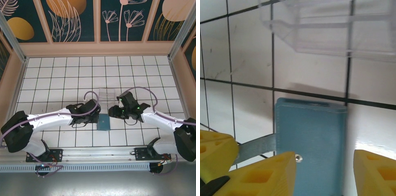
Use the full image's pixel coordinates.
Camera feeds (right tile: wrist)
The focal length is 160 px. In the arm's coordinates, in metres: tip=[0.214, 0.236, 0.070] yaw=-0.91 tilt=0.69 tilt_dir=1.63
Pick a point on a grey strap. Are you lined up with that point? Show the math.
Grey strap: pixel (255, 148)
Going straight down, the gripper lands at: (362, 132)
Offset right in the image ≈ -0.093 m
Offset up in the image ≈ -0.019 m
Image right, in the arm's axes = (cos(yaw), sin(yaw)) = (cos(-0.91), sin(-0.91)) = (0.614, -0.790)
Image up, in the arm's axes = (-sin(yaw), cos(yaw)) = (0.790, 0.614)
Move = offset right · image right + offset up · image up = -0.093 · (0.614, -0.790) + (-0.019) · (0.790, 0.614) = (-0.072, 0.062) m
Target = tip + move = (0.214, 0.236) + (-0.072, 0.062) = (0.142, 0.298) m
Length of the move = √((-0.072)² + 0.062²) = 0.095 m
Lined up (within 0.02 m)? 0.095 ≥ 0.02, so no
